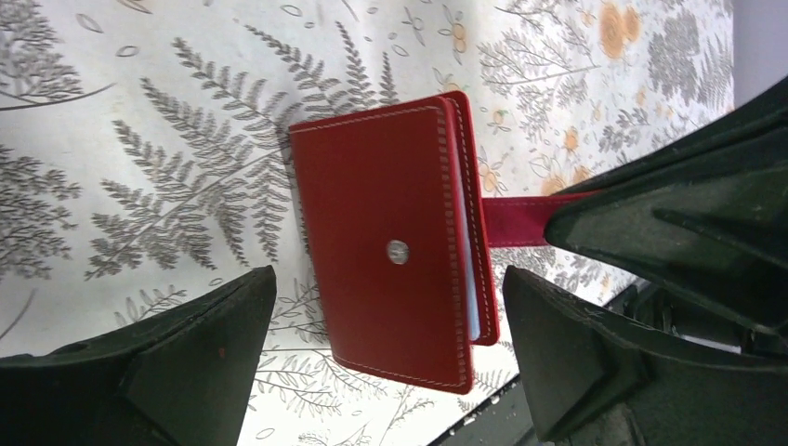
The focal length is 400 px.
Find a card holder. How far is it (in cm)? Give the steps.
Pixel: (381, 251)
Edge pixels: (422, 98), (474, 345)
Apparent size = √((474 - 422)² + (345 - 98)²) = 252 px
Actual size ≈ 9.0 cm
Distance = focal length × actual size / apparent size = 400 × 9.0 / 252 = 14.3 cm
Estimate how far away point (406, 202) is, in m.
0.142
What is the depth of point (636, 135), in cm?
38.5
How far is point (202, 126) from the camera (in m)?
0.153
